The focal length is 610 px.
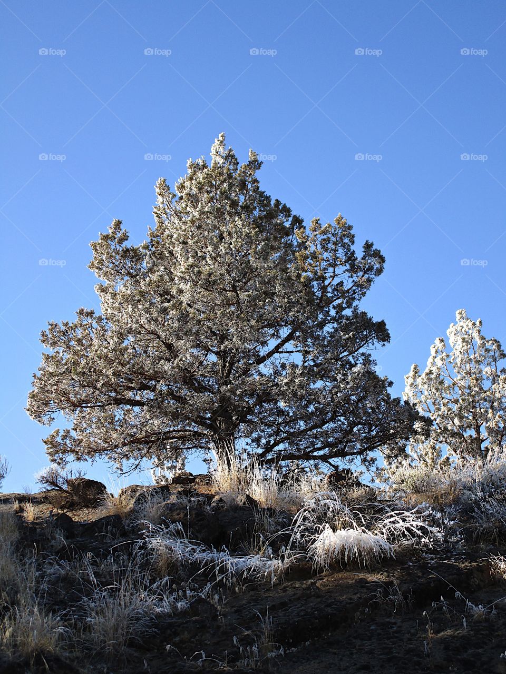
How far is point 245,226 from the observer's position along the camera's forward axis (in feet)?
45.1

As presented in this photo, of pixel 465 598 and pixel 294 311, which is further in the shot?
pixel 294 311

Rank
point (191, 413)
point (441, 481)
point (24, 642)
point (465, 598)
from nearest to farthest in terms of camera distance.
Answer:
point (24, 642) → point (465, 598) → point (441, 481) → point (191, 413)

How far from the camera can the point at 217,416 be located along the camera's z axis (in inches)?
555

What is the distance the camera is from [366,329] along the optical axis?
1457cm

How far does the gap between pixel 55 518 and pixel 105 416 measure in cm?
552

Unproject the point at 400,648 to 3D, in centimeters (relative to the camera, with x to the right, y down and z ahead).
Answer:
(128, 269, 528)

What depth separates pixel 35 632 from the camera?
489cm

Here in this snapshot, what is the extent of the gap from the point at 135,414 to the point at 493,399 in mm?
12562

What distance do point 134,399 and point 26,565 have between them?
7628 millimetres

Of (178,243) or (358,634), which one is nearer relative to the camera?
(358,634)

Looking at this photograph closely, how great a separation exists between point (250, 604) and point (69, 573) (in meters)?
2.26

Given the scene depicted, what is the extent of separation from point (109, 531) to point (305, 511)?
2681mm

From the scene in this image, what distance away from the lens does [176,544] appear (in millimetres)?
7328

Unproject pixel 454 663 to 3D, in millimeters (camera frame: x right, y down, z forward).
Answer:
(1647, 2672, 4996)

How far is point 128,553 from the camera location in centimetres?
761

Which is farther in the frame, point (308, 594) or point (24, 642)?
point (308, 594)

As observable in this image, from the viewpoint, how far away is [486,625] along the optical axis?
5625 millimetres

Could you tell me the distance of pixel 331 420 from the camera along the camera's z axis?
46.6ft

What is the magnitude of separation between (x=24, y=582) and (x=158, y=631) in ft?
5.71

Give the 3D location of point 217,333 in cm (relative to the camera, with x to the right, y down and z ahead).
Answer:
(-82, -9, 1430)

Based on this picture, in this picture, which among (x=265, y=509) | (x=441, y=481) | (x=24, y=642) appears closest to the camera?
(x=24, y=642)

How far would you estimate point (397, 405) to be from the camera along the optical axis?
1413cm
